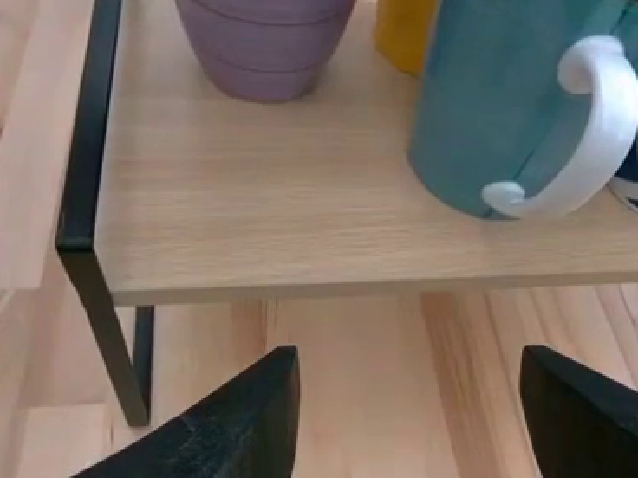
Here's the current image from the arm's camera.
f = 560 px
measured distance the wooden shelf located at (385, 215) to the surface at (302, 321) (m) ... 0.147
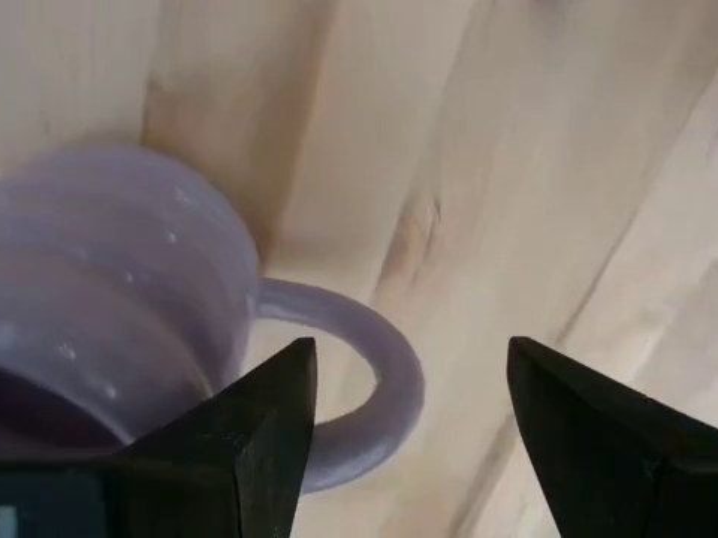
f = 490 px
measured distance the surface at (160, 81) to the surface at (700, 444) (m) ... 0.169
